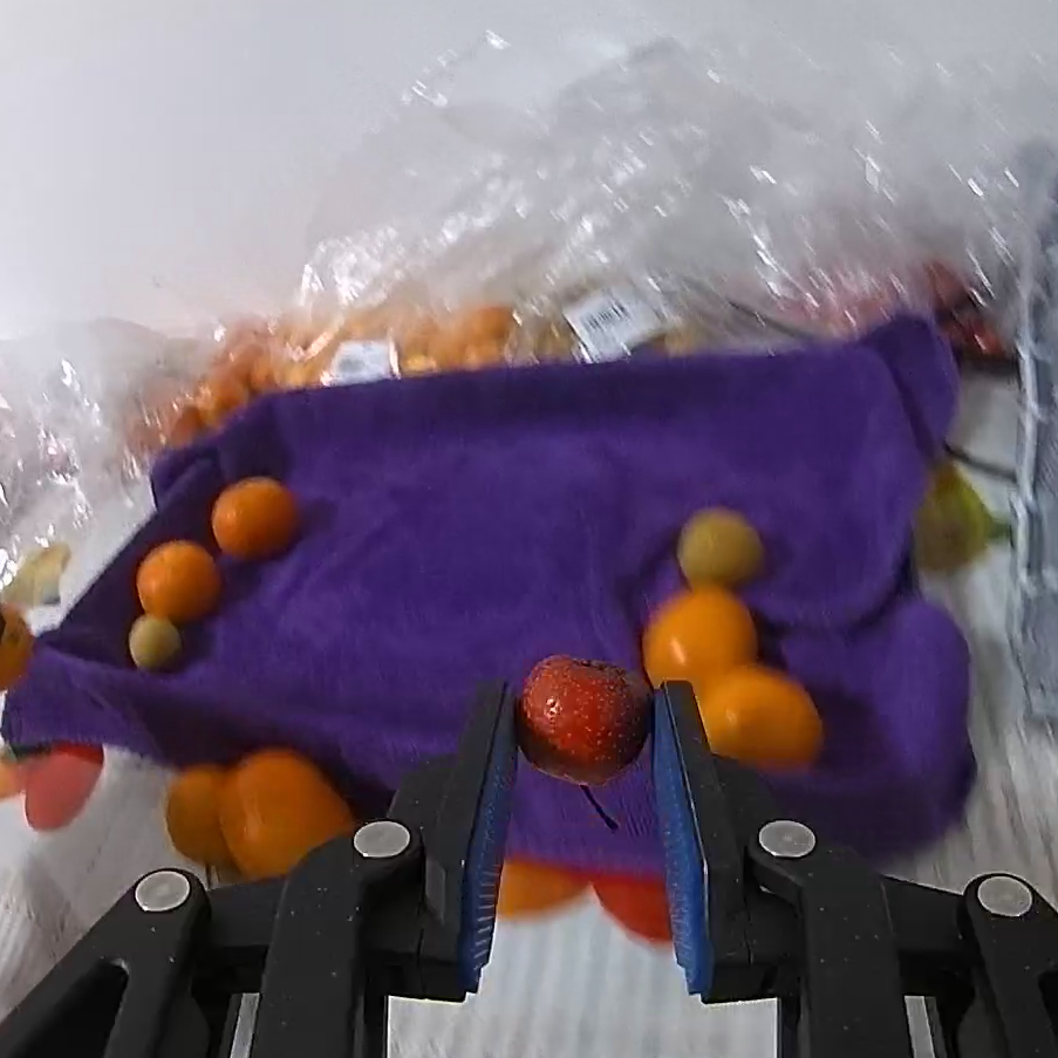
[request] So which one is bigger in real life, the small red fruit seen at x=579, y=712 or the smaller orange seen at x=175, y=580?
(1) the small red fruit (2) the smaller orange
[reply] 2
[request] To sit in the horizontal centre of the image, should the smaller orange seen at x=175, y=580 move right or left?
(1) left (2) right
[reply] 2
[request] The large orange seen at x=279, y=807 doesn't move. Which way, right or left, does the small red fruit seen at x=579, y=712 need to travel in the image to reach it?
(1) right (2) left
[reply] 2
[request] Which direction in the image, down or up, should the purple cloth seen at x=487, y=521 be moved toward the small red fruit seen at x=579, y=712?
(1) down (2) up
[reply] 1
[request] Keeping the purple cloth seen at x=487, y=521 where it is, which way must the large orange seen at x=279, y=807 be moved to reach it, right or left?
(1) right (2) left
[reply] 1
